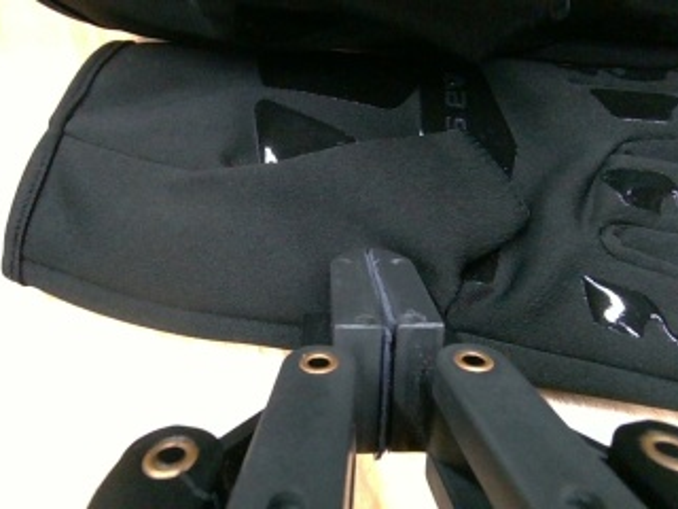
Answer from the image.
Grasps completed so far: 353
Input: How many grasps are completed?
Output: 353 grasps have been completed so far.
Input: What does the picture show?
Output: A dark gripper with two jaws is in front of a black fabric glove with shiny patches, lying on a pale surface.
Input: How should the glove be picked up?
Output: Pinch the fabric gently near the cuff.
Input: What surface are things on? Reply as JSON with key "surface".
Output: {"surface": "pale, light-coloured tabletop"}
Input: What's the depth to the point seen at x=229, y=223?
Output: Approximately 11.4 cm
